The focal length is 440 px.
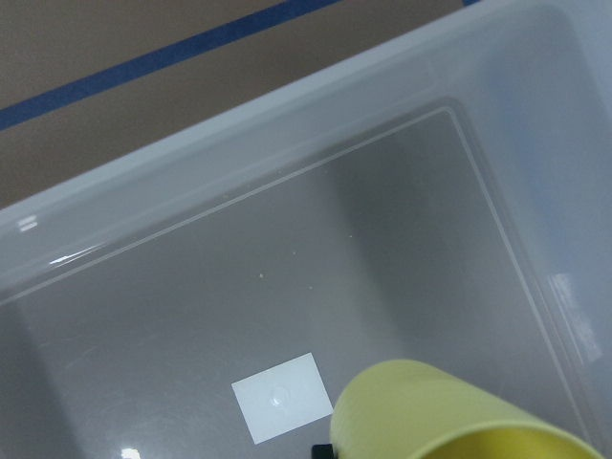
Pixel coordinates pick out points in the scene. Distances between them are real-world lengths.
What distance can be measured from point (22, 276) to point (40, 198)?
0.412ft

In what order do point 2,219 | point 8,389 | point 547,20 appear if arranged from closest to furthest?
point 2,219, point 547,20, point 8,389

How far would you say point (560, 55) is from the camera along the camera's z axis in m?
0.170

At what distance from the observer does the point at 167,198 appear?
8.98 inches

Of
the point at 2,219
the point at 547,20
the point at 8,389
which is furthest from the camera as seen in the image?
the point at 8,389

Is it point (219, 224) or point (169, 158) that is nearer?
point (169, 158)

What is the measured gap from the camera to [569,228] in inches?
9.26

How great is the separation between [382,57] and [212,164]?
0.120 m

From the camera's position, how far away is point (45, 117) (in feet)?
0.740

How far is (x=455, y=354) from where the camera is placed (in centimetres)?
23.7

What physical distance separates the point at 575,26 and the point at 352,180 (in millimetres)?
114

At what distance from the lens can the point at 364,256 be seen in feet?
0.767

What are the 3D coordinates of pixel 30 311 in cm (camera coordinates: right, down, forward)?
(-14.1, 4.0, 22.6)

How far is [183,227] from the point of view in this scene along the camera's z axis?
22.9 cm

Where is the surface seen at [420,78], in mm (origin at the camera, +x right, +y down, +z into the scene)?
(60, -81, 234)

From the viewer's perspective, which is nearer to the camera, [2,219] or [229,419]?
[2,219]

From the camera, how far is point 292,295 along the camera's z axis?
0.232 m

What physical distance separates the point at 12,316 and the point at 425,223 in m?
0.218

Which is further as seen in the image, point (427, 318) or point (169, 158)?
point (427, 318)

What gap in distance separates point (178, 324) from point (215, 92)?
121mm

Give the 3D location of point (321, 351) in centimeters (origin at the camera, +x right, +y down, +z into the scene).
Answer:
(0.8, 6.3, 23.3)

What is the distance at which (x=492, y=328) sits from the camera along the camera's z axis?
238mm

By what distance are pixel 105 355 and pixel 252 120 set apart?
0.161 metres
